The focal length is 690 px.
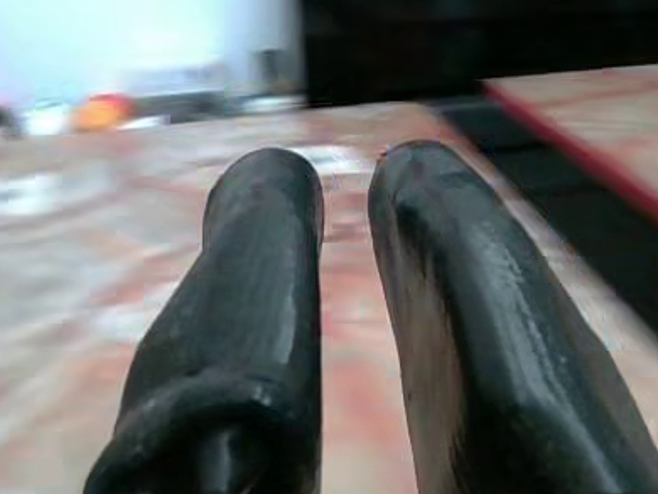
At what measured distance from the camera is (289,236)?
70 mm

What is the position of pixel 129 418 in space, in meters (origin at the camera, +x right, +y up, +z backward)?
(-0.021, -0.018, -0.072)

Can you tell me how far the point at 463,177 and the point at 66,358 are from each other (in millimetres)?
347

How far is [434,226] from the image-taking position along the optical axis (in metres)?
0.074

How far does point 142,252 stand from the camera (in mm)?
500

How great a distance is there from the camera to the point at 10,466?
0.305 metres

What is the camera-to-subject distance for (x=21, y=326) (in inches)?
16.37

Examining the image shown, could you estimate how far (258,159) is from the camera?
0.093 m

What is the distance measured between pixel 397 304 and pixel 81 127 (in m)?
0.973

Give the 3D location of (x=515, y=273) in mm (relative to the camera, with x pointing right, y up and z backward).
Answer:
(18, -3, -66)

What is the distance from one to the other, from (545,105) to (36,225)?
24.37 inches

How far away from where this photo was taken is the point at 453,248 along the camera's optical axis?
69 millimetres

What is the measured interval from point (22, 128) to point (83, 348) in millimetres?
693

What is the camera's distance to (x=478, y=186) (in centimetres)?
8.2

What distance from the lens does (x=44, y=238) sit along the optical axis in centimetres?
54.2

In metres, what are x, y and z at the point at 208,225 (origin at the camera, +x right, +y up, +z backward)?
(-0.015, 0.003, -0.084)
